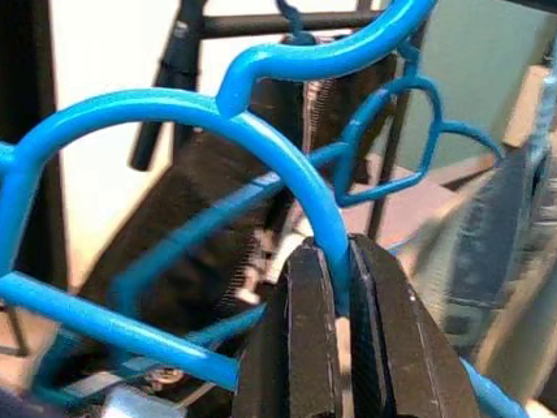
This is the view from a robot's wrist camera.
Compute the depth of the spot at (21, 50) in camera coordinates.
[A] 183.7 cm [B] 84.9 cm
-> B
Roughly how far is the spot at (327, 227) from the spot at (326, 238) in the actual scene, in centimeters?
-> 0.3 cm
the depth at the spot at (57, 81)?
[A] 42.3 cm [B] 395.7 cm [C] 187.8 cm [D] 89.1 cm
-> D
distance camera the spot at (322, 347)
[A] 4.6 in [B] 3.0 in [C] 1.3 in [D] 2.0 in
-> B
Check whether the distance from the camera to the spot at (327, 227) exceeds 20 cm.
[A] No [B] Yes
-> A
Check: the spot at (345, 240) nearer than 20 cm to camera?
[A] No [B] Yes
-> B
